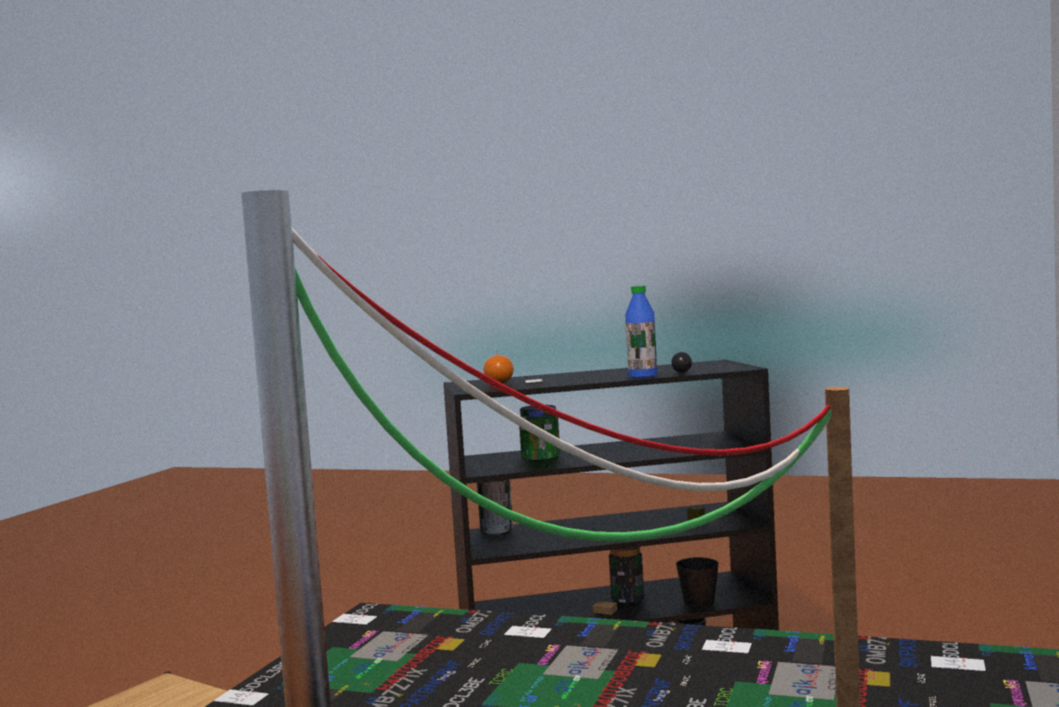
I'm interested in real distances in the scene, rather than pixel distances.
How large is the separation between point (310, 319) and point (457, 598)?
9.672ft

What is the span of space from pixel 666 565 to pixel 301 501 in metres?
3.164

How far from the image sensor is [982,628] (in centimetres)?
272.8

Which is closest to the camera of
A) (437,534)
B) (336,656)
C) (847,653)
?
(847,653)

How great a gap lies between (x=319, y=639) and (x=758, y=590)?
184.2cm

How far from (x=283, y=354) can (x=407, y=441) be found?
0.225ft

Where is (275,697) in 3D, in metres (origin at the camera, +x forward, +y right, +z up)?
(0.892, -0.226, -0.306)

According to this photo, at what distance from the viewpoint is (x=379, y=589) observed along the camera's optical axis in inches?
133.61

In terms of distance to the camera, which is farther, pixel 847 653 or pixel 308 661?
pixel 847 653

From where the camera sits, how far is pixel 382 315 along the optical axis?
43.8 cm

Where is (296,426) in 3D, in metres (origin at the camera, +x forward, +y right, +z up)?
(0.419, -0.097, -0.031)

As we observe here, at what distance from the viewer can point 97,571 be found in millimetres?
3831

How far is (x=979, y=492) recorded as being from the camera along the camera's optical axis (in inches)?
165.29

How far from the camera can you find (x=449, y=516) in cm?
435.5

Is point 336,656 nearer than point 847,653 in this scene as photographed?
No

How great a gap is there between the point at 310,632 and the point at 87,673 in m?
2.756

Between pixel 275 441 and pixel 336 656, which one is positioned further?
pixel 336 656

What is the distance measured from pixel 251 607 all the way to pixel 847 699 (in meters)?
3.024

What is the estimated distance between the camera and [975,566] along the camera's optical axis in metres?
3.249

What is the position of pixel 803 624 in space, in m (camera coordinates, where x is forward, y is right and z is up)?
(2.839, 0.776, -0.767)

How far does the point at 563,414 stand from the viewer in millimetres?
475

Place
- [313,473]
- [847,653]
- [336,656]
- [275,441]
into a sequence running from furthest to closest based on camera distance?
[313,473] > [336,656] > [847,653] > [275,441]

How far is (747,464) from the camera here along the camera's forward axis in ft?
7.025
